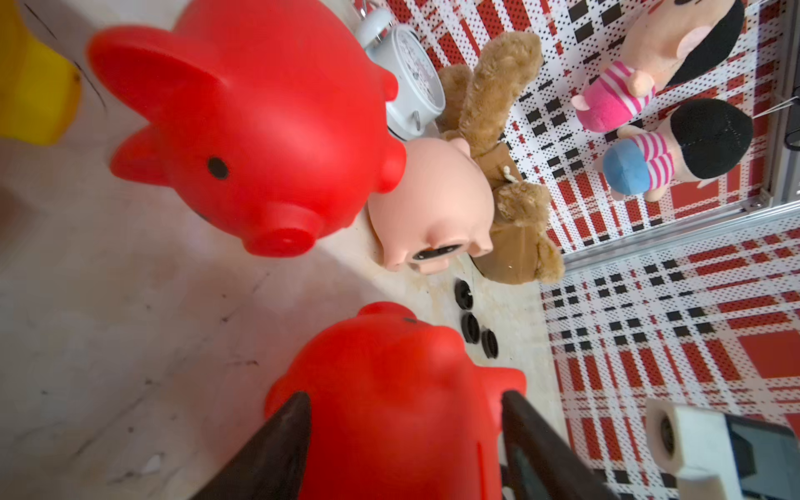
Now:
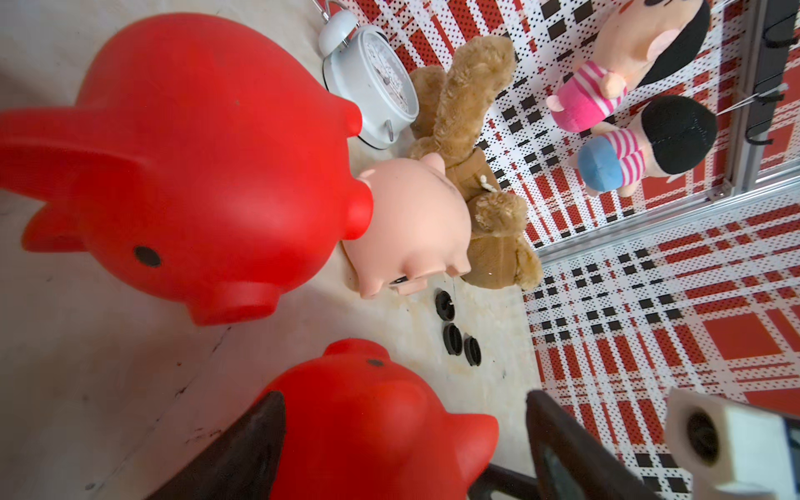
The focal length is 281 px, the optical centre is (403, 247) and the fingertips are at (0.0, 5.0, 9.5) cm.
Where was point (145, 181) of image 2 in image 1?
[223, 98]
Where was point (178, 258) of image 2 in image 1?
[242, 173]
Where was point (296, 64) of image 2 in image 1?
[343, 29]
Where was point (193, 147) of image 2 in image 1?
[263, 75]
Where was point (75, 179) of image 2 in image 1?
[168, 97]
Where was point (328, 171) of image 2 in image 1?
[369, 122]
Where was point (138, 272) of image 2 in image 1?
[207, 185]
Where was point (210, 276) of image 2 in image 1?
[265, 194]
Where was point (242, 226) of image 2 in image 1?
[296, 149]
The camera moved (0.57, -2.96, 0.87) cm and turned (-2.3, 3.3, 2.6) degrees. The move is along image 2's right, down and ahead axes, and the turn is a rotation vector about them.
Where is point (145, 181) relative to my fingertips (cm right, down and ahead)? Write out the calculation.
Same point in image 1: (223, 98)
Lens distortion: small
Corrected for the turn = (223, 98) rotated by (2.3, -3.3, -2.6) degrees = (187, 86)
Parallax in y = 86 - 181 = -95 px
Pixels from centre = 86 - 247 = -161 px
Depth = (focal length × move down - pixels from centre × move ahead) / parallax = (281 × (-2.96) - (-161) × 0.87) / (-95) = (-831.76 - (-140.07)) / (-95) = -691.69 / (-95) = 7.3 cm
Right of the camera = (x - centre x) × depth / focal length = (145 - 403) × 7.3 / 281 = -6.7 cm
Down from the camera = (y - centre y) × depth / focal length = (181 - 247) × 7.3 / 281 = -1.7 cm
From the fingertips = (right, down, depth) - fingertips = (-6.7, -1.7, 7.3) - (0.0, 5.0, 9.5) = (-6.7, -6.7, -2.2) cm
Would the fingertips close on that exact spot? no
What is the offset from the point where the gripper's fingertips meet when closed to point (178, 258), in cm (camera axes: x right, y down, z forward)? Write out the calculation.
Same point in image 1: (242, 173)
Lens distortion: small
Corrected for the turn = (242, 173) rotated by (2.3, -3.3, -2.6) degrees = (214, 166)
Parallax in y = 166 - 258 = -92 px
Pixels from centre = 166 - 247 = -81 px
Depth = (focal length × move down - pixels from centre × move ahead) / parallax = (281 × (-2.96) - (-81) × 0.87) / (-92) = (-831.76 - (-70.47)) / (-92) = -761.29 / (-92) = 8.3 cm
Right of the camera = (x - centre x) × depth / focal length = (178 - 403) × 8.3 / 281 = -6.6 cm
Down from the camera = (y - centre y) × depth / focal length = (258 - 247) × 8.3 / 281 = 0.3 cm
From the fingertips = (right, down, depth) - fingertips = (-6.6, 0.3, 8.3) - (0.0, 5.0, 9.5) = (-6.6, -4.7, -1.2) cm
Would the fingertips close on that exact spot? no
